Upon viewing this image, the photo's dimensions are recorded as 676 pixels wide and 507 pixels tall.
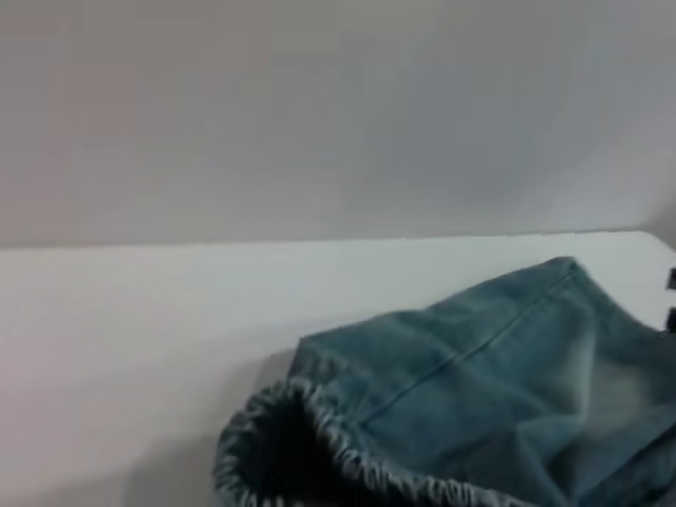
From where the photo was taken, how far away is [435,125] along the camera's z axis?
444 mm

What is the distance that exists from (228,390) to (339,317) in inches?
4.48

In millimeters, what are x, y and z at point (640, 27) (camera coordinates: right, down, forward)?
(238, -176, 500)

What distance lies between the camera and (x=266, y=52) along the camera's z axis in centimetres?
32.9

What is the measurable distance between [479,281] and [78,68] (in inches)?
14.78

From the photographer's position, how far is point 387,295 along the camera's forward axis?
18.90 inches

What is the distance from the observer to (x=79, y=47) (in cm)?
27.8

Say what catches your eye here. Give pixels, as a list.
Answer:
- gathered waist (318, 445)

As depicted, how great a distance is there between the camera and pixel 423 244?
1.843 feet

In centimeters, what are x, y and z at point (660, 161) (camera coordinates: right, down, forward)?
(35.9, -10.4, 70.8)

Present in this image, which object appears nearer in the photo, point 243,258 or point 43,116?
point 43,116

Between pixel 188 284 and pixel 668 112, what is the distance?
503 millimetres

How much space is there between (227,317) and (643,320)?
44.1 cm

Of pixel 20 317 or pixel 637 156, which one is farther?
pixel 637 156

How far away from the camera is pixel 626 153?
64.6cm

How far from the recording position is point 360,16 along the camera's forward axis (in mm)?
344

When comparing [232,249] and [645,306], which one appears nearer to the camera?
[232,249]

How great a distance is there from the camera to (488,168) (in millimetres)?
524
